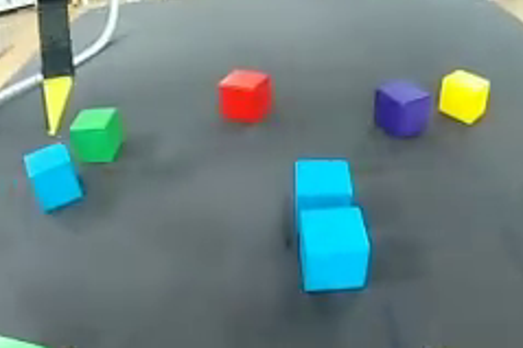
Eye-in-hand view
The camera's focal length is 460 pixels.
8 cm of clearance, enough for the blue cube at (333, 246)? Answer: Yes
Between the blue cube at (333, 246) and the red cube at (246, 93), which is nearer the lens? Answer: The blue cube
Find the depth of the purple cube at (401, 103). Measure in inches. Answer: About 12.5 in
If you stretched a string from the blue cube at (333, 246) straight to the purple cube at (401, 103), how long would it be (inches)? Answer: About 6.1 in
